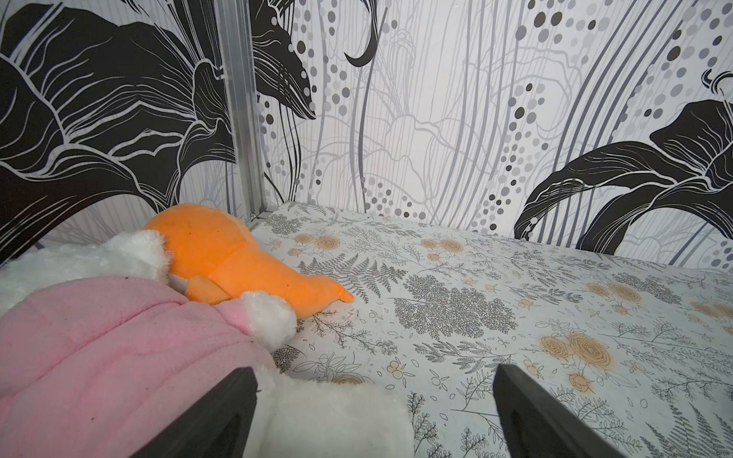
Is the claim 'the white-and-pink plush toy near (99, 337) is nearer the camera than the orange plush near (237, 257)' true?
Yes
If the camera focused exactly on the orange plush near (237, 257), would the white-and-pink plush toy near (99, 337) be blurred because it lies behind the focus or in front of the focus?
In front of the focus
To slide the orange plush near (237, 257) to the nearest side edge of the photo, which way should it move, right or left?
Left
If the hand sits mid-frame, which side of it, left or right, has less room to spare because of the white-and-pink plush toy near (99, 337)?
Left
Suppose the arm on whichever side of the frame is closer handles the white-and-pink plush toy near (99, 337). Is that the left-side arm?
Yes
